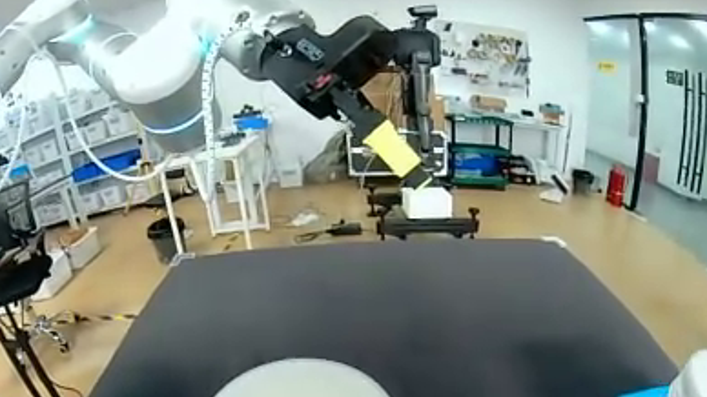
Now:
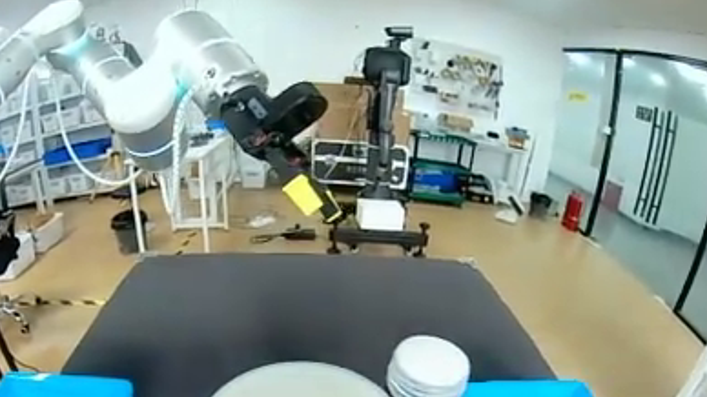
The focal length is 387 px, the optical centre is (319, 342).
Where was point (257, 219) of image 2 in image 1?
[300, 217]
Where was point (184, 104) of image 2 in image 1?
[211, 64]
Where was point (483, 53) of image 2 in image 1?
[507, 30]
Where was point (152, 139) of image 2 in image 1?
[175, 111]
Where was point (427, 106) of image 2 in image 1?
[458, 89]
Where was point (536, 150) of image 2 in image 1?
[572, 125]
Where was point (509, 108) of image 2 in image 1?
[539, 84]
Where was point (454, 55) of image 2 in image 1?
[478, 34]
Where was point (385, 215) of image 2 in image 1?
[432, 203]
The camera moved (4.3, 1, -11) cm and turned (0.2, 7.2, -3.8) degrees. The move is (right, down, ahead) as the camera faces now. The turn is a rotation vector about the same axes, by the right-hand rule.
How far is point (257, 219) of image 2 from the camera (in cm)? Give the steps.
Same point in image 1: (300, 217)
Lens distortion: small
Corrected for the turn = (300, 217) rotated by (-0.2, -7.2, 3.8) degrees = (259, 214)
Parallax in y = 214 - 219 = -5 px, too small to triangulate
Depth ≈ 302.3 cm
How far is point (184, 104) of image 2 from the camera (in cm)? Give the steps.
Same point in image 1: (211, 64)
Lens distortion: too large to triangulate
Depth ≈ 39.2 cm
